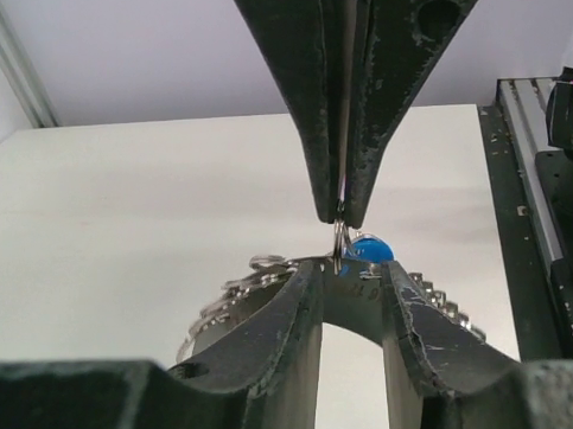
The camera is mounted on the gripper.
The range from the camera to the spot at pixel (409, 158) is 58.5cm.
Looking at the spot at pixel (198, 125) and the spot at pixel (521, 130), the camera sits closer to the spot at pixel (521, 130).
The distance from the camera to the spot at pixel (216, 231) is 54.1cm.
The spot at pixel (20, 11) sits 80.3cm from the camera.
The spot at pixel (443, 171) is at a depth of 55.1cm.
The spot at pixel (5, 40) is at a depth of 81.9cm.
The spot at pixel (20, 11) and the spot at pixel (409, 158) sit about 61.7cm from each other.
